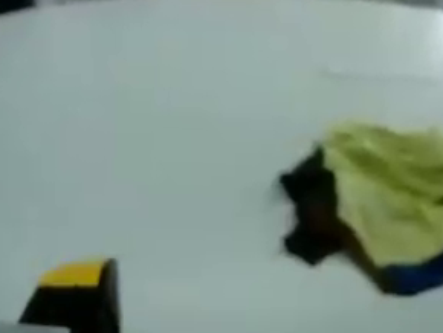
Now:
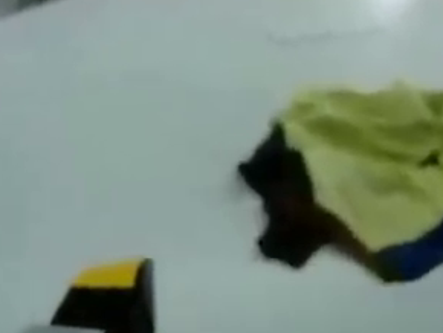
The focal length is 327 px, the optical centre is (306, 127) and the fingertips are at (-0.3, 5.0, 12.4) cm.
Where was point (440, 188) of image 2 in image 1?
out of view
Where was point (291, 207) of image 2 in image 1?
[318, 215]
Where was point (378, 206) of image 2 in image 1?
[390, 230]
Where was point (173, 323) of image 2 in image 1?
[193, 301]
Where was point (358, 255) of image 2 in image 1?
[365, 267]
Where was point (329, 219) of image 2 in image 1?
[347, 232]
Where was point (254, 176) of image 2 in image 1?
[291, 185]
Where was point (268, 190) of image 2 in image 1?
[301, 198]
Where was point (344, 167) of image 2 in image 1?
[368, 192]
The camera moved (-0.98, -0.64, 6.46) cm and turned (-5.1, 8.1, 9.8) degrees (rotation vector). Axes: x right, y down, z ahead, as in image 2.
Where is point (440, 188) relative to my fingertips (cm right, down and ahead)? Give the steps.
Match in image 1: out of view, so can't triangulate
Estimated depth ≈ 34.3 cm
Right of the camera ≈ 15.1 cm
Down from the camera ≈ 6.9 cm
From the fingertips = (right, down, depth) - fingertips = (15.1, 6.9, 34.3) - (-0.3, 5.0, 12.4) = (15.4, 1.9, 21.9) cm
Would the fingertips close on that exact spot? no
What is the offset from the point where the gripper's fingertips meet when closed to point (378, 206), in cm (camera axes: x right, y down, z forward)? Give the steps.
Match in image 1: (390, 230)
Lens distortion: too large to triangulate
Estimated depth ≈ 32.9 cm
Right of the camera ≈ 7.4 cm
Down from the camera ≈ 8.3 cm
From the fingertips = (right, down, depth) - fingertips = (7.4, 8.3, 32.9) - (-0.3, 5.0, 12.4) = (7.7, 3.3, 20.5) cm
Would the fingertips close on that exact spot? no
